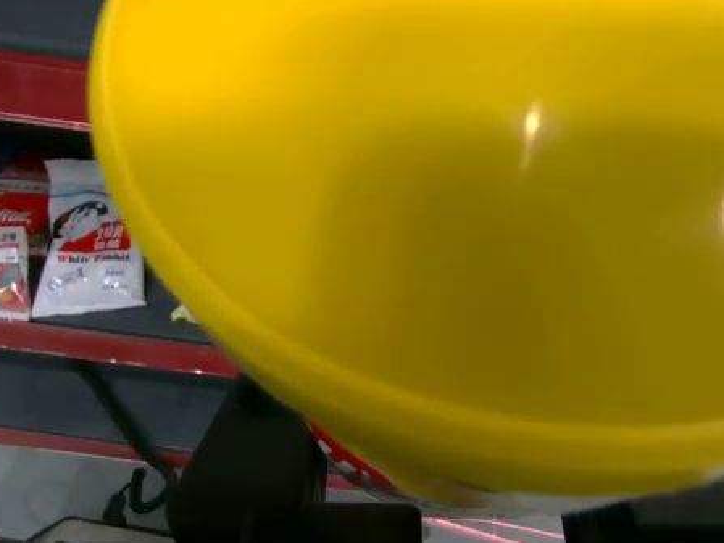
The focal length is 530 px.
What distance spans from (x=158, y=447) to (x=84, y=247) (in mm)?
477

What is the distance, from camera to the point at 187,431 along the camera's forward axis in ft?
3.348

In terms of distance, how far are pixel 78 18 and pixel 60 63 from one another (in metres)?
0.041

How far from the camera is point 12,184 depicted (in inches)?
29.88

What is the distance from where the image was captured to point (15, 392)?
1055 mm

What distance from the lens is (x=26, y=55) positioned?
31.4 centimetres

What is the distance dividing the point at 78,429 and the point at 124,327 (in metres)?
0.472

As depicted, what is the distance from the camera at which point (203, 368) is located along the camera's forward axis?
0.691 metres

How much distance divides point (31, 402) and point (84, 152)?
54.1cm

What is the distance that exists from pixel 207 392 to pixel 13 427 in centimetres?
35.9

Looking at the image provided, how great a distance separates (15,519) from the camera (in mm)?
1020

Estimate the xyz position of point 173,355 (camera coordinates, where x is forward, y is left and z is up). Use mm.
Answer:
(687, 241, -107)

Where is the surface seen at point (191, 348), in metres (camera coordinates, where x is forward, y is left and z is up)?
(0.681, 0.217, -0.098)

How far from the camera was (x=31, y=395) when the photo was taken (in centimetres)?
105.2

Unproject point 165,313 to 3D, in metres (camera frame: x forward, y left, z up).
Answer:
(0.693, 0.253, -0.054)

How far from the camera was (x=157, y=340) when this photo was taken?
68.1 cm

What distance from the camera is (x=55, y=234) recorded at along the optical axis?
0.705 m
